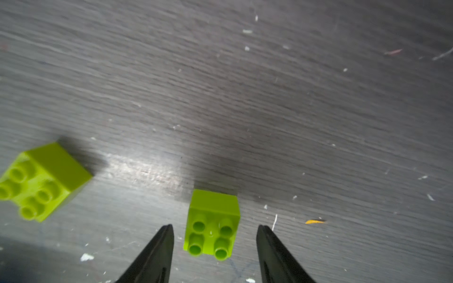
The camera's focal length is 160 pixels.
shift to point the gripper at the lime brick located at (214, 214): left: 0.3 cm, up: 1.1 cm
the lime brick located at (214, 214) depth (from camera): 9.3 cm
